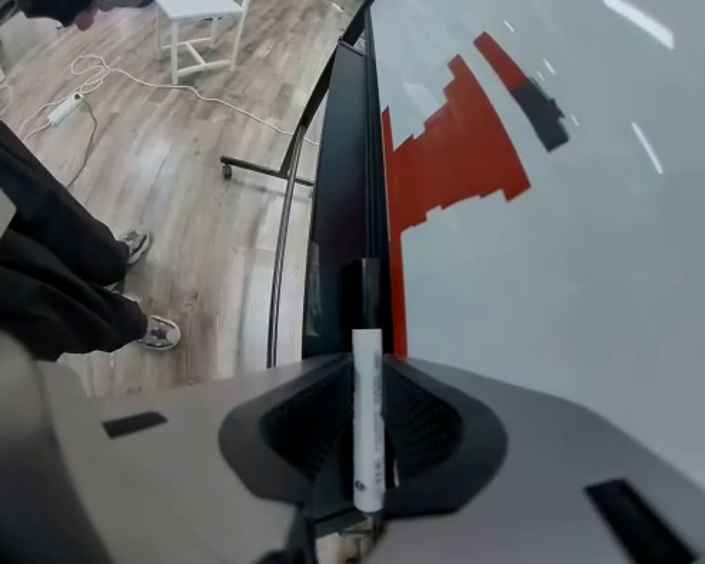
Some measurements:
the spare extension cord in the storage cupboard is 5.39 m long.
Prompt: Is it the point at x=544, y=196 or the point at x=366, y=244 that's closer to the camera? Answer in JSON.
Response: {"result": "point at x=544, y=196"}

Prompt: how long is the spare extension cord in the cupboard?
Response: the spare extension cord is 5.39 m long.

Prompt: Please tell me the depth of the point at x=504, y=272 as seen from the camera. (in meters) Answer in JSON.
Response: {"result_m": 0.070}

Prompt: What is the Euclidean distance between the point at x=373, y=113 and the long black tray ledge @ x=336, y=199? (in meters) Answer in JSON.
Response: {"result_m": 0.110}

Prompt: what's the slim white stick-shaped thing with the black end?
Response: a marker pen

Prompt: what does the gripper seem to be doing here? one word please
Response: holding

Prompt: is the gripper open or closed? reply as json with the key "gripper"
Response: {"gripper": "closed"}

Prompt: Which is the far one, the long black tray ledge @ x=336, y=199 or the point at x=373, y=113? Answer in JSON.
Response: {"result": "point at x=373, y=113"}

